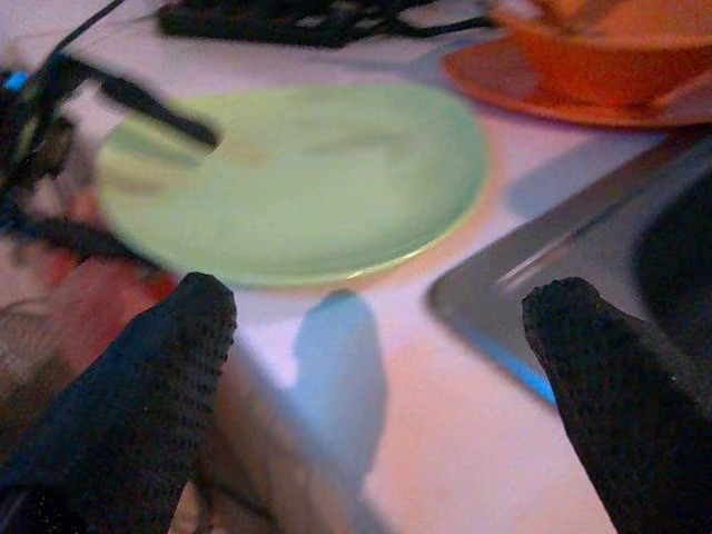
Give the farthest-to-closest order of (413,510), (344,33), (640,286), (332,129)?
(344,33) → (332,129) → (640,286) → (413,510)

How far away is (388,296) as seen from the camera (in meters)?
0.187

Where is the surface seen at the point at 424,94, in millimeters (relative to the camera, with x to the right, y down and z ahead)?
(49, -118, 312)

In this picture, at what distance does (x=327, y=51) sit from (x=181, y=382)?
456 mm

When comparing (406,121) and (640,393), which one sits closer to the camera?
(640,393)

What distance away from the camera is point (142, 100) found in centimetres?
22.0

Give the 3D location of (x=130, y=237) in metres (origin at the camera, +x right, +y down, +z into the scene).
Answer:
(-0.103, -0.012, 0.204)

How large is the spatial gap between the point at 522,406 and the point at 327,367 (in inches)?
2.70

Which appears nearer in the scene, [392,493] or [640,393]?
[640,393]

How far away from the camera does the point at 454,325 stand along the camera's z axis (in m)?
0.174

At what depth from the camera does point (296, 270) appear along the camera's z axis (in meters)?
0.189

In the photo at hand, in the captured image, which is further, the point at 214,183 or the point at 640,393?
the point at 214,183

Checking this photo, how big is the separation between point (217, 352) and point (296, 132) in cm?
23.4

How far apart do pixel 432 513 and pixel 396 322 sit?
0.070m

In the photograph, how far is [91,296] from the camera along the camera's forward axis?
386 millimetres

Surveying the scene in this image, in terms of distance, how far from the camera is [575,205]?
0.232 m

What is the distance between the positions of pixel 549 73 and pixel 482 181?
0.144 meters

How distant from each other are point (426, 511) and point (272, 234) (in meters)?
0.137

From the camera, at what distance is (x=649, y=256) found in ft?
0.678

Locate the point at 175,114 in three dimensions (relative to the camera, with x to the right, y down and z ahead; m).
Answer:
(-0.092, -0.076, 0.228)

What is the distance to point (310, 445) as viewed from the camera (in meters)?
0.152

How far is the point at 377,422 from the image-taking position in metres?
0.148

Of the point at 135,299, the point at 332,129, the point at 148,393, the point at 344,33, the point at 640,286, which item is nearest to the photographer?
the point at 148,393
